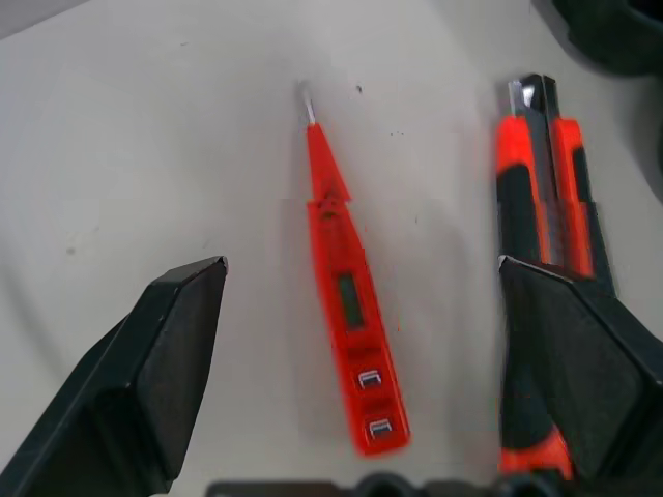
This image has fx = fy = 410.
> Does the photo show a slim orange tester pen? (Y/N)
Y.
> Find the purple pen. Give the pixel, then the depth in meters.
I can't spot any purple pen.
